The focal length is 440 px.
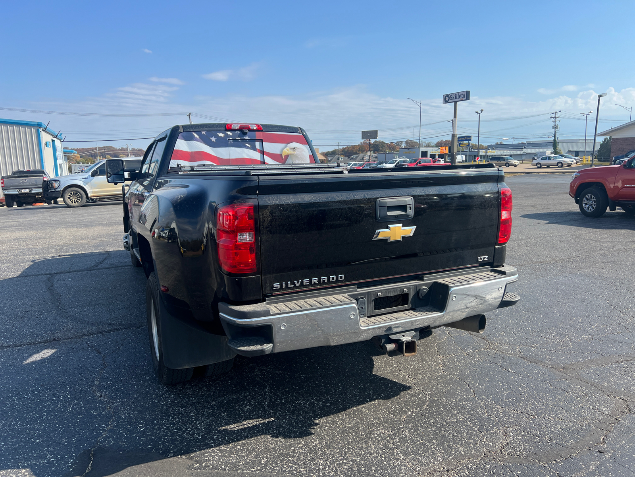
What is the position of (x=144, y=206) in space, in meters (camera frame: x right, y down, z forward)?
(-1.56, -0.29, 3.94)

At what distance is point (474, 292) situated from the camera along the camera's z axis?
3008 mm

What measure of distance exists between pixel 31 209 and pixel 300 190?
70.6ft

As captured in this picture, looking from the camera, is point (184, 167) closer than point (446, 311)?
No

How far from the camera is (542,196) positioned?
18.7 m

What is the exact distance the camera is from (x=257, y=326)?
96.0 inches

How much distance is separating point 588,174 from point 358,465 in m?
12.4

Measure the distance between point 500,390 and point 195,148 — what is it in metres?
3.79

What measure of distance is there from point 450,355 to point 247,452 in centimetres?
208

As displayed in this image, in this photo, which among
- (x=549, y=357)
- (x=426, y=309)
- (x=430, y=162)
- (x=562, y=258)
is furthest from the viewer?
(x=430, y=162)

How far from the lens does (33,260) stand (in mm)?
8141

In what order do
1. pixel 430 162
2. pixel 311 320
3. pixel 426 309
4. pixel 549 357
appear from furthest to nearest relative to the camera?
pixel 430 162, pixel 549 357, pixel 426 309, pixel 311 320

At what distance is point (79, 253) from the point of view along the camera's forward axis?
8688 mm

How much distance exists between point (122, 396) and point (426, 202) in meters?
2.62

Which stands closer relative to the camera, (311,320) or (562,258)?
(311,320)

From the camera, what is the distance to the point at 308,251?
8.69 feet

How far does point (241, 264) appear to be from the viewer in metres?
2.49

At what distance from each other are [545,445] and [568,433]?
23 centimetres

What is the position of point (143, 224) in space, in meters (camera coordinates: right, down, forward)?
(-1.57, -0.12, 3.93)

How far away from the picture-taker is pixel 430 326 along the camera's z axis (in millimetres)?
2945

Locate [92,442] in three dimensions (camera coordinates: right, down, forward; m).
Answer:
(-1.40, 1.27, 2.72)

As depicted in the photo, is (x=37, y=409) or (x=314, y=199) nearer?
(x=314, y=199)

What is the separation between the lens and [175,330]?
2.97m
